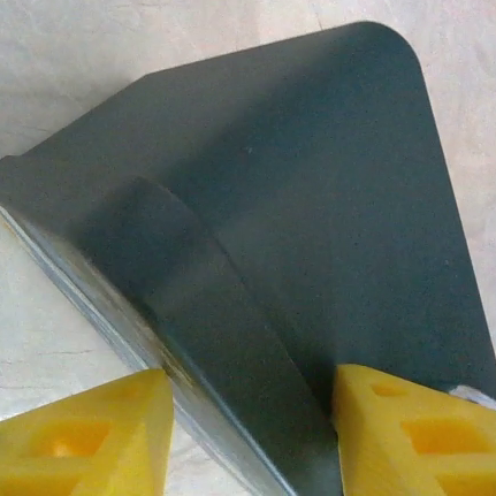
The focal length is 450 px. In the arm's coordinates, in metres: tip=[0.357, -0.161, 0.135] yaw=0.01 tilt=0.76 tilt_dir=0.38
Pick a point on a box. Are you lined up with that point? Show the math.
Box: pixel (291, 173)
Going straight down, the gripper lands at: (252, 392)
Offset right in the picture ≈ 0.000 m
Offset up in the picture ≈ 0.046 m
Picture right, in the arm's axes = (cos(yaw), sin(yaw)) = (cos(0.01), sin(0.01)) = (1.000, 0.010)
Picture up, in the arm's axes = (-sin(yaw), cos(yaw)) = (-0.010, 1.000)
Move = offset right × picture right + offset up × picture up = 0.000 × (1.000, 0.010) + 0.046 × (-0.010, 1.000) = (0.000, 0.046) m
Goal = tip + move = (0.357, -0.161) + (0.000, 0.046) = (0.357, -0.115) m
Length of the move = √(0.000² + 0.046²) = 0.046 m
Lined up (within 0.02 m)? 0.046 ≥ 0.02, so no
